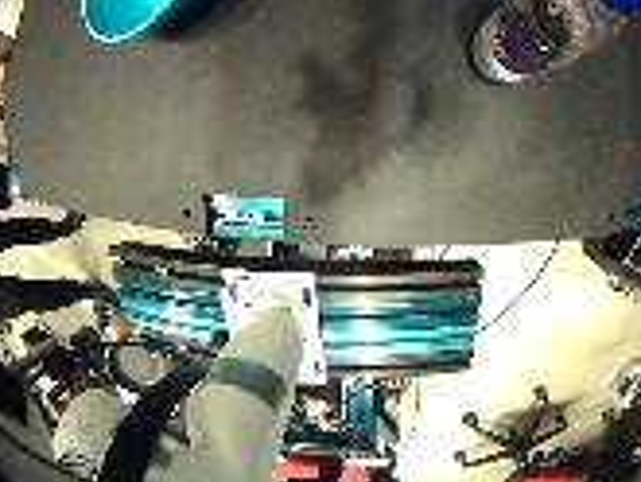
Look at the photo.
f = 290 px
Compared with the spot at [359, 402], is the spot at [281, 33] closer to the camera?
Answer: yep
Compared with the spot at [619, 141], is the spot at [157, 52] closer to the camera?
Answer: nope
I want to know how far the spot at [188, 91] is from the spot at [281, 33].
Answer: 12.8 cm
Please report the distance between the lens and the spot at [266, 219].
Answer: 33.4 cm
